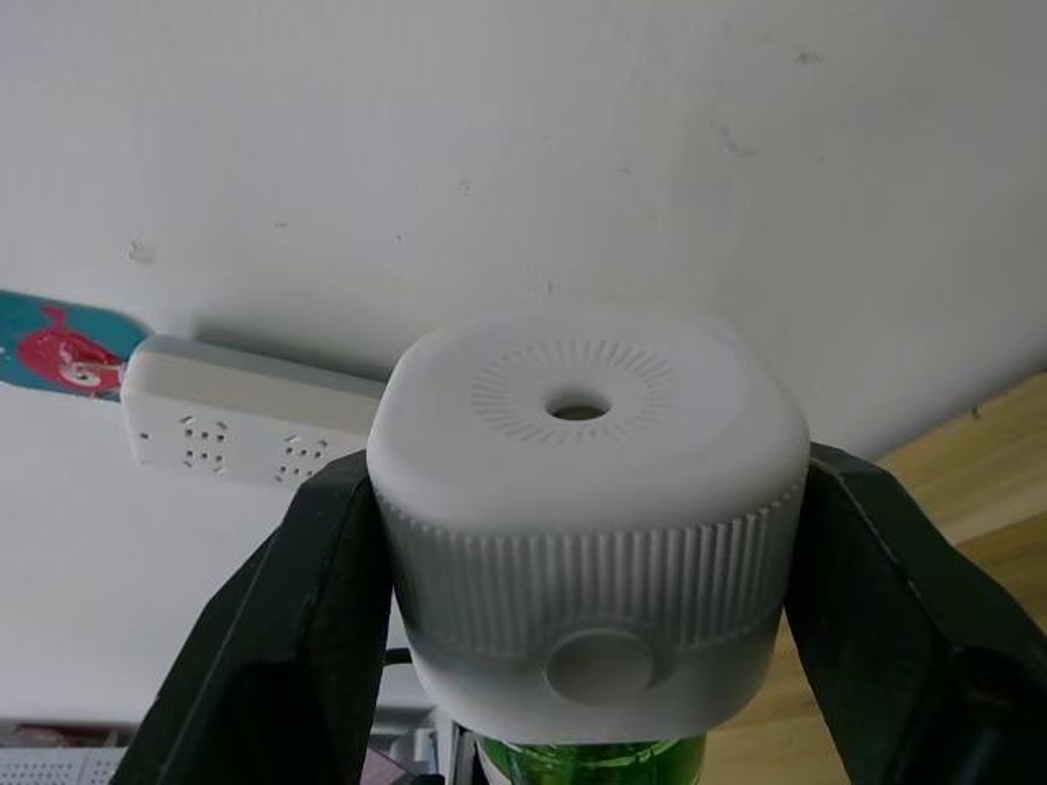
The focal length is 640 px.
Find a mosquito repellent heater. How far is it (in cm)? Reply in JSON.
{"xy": [586, 470], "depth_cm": 7.1}
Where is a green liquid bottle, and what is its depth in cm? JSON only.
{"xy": [656, 761], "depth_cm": 8.8}
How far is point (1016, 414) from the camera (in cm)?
27.3
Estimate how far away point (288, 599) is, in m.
0.06
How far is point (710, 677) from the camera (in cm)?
7.9
